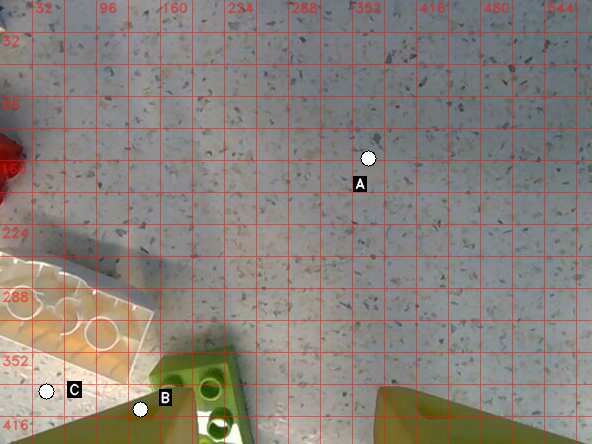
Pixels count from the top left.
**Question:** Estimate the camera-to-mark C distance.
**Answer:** 8.5 inches.

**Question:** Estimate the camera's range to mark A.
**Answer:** 8.2 inches.

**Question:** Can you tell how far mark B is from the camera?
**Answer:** 3.2 inches.

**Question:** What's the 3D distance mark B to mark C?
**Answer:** 6.5 inches.

